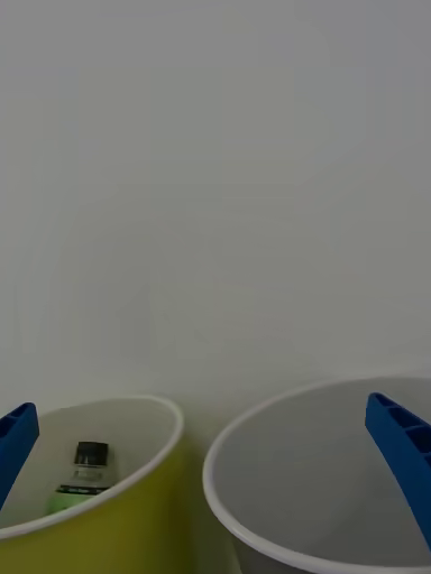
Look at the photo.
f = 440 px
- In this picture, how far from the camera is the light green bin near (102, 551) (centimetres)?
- approximately 27.4 centimetres
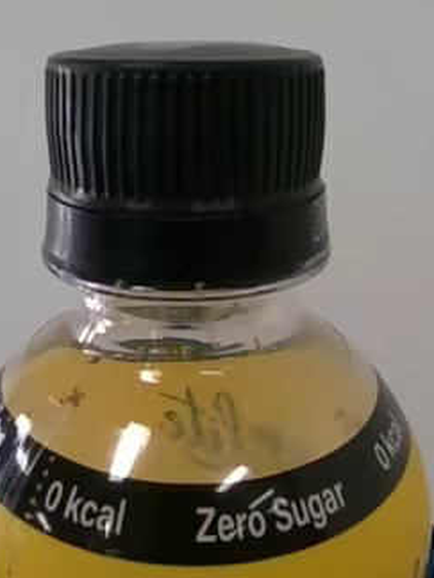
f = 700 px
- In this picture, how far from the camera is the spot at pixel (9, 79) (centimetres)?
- approximately 32.2 centimetres
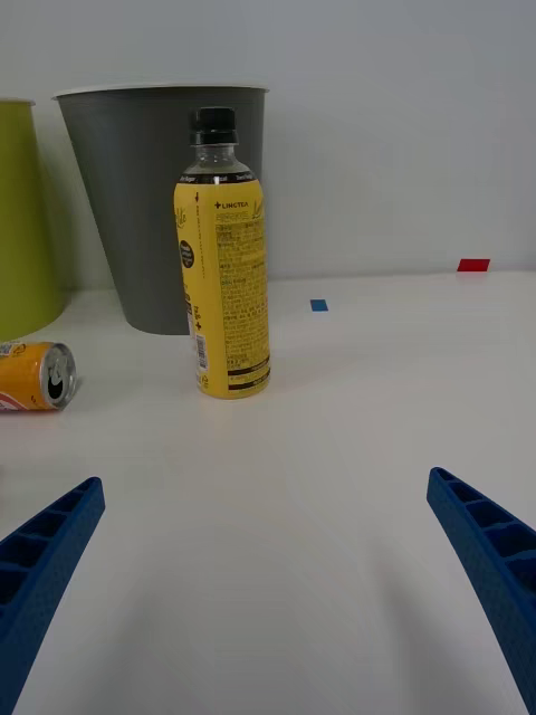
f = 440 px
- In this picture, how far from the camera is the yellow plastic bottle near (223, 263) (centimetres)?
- approximately 30.1 centimetres
